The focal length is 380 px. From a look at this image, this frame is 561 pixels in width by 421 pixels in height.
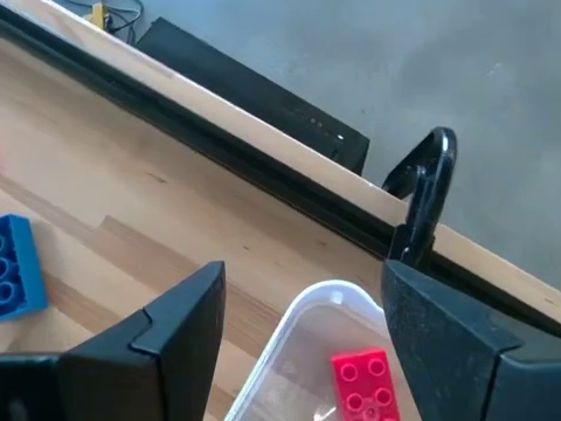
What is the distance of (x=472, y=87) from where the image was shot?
1.189 metres

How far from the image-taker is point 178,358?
66 millimetres

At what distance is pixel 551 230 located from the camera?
1.100 m

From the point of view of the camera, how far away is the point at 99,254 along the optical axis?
0.260m

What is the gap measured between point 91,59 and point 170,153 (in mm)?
96

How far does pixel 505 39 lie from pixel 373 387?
138.4 centimetres

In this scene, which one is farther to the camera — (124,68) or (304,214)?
(124,68)

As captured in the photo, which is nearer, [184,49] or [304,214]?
[304,214]

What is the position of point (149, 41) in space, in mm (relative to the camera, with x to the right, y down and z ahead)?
(-245, -315, 698)

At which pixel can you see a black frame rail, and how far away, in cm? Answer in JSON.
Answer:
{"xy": [229, 146], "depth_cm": 25.9}

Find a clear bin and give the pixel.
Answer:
(299, 340)

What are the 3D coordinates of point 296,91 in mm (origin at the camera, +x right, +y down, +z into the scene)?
(48, -368, 1178)

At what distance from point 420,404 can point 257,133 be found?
22.4 centimetres

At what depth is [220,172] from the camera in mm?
271

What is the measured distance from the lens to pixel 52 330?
25.0 centimetres

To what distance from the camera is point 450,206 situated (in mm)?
1108

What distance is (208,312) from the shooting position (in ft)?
0.277

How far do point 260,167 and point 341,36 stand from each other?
3.664 ft

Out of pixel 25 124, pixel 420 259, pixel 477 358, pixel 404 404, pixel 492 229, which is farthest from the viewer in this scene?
pixel 492 229
